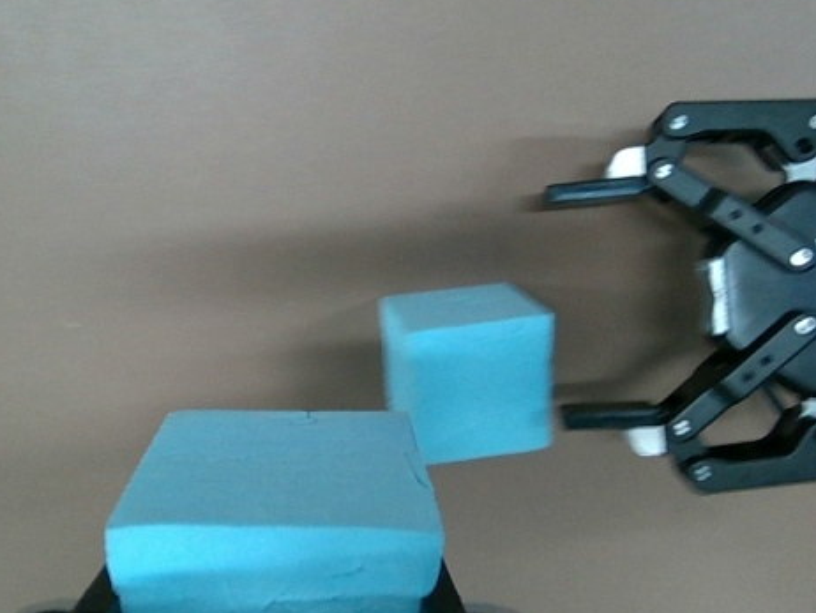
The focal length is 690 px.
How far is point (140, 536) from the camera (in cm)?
12.2
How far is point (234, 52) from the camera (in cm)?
29.6
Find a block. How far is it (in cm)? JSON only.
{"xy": [468, 350], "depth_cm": 25.0}
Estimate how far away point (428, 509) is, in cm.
12.9
